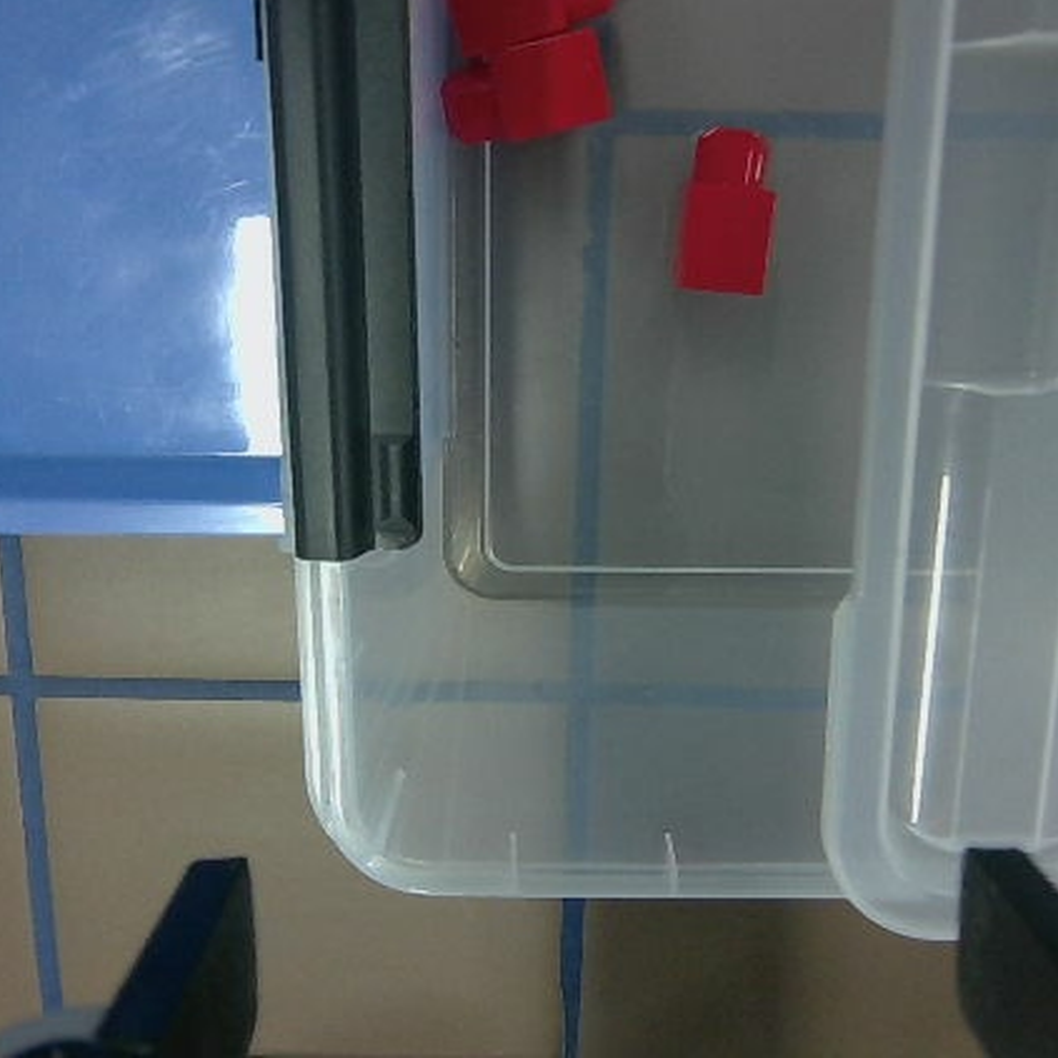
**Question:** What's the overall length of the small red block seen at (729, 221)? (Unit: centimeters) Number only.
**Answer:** 5.7

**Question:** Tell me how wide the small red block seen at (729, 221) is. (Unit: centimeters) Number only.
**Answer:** 3.0

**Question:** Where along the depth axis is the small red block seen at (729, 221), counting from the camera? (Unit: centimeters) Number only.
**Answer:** 41.2

